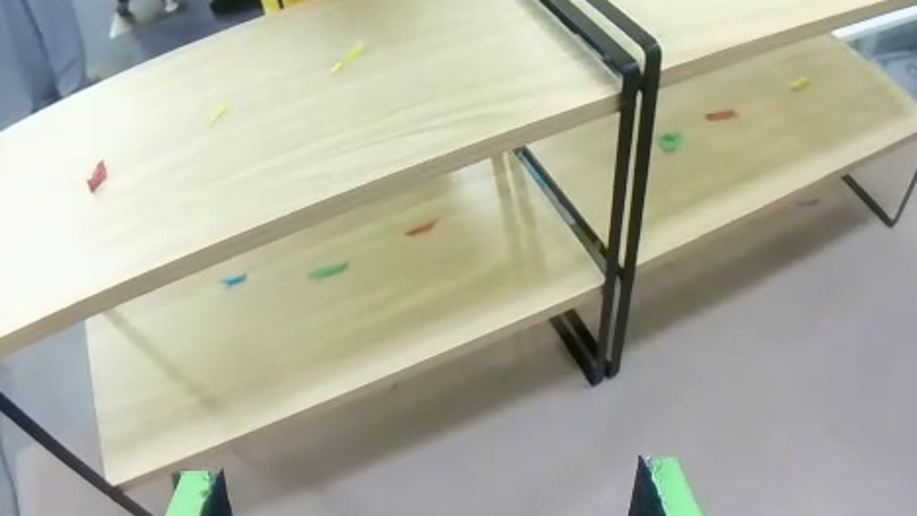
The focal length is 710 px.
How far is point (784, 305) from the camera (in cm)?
65.5
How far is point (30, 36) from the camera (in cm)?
234.0
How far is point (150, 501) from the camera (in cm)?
62.3
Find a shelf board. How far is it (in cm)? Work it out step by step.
Pixel: (205, 361)
Opposite edges: (96, 409), (560, 220)
Span in the image = sqrt((560 - 96)**2 + (409 - 220)**2) = 501 px
Real span ~ 39.2 cm
Depth = focal length * real span / span in the image = 710 * 39.2 / 501 = 55.6 cm
